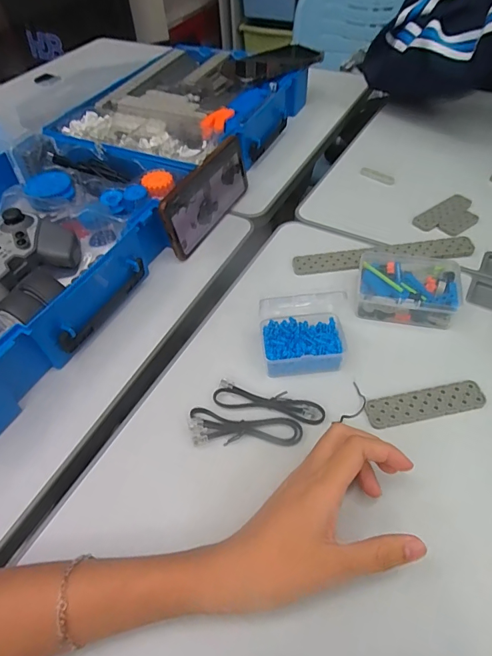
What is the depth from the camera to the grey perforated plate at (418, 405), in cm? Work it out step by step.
Edge pixels: (367, 417), (483, 393)
Actual size parallel to the image plane ≈ 10.2 cm
Size in pixels = √((483 − 367)² + (417 − 393)²) = 118 px
Focal length ≈ 410 px
Distance from the camera = focal length × actual size / size in pixels = 410 × 10.2 / 118 = 35.4 cm
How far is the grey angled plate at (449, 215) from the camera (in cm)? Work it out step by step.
Edge pixels: (419, 229), (470, 200)
Actual size parallel to the image plane ≈ 7.2 cm
Size in pixels = √((470 − 419)² + (229 − 200)²) = 59 px
Distance from the camera = focal length × actual size / size in pixels = 410 × 7.2 / 59 = 50.0 cm
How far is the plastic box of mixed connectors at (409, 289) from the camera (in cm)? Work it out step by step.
Edge pixels: (358, 283), (462, 297)
Actual size parallel to the image plane ≈ 10.6 cm
Size in pixels = √((462 − 358)² + (297 − 283)²) = 105 px
Distance from the camera = focal length × actual size / size in pixels = 410 × 10.6 / 105 = 41.4 cm
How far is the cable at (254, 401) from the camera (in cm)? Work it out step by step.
Edge pixels: (214, 392), (325, 416)
Actual size parallel to the image plane ≈ 9.9 cm
Size in pixels = √((325 − 214)² + (416 − 392)²) = 114 px
Distance from the camera = focal length × actual size / size in pixels = 410 × 9.9 / 114 = 35.6 cm
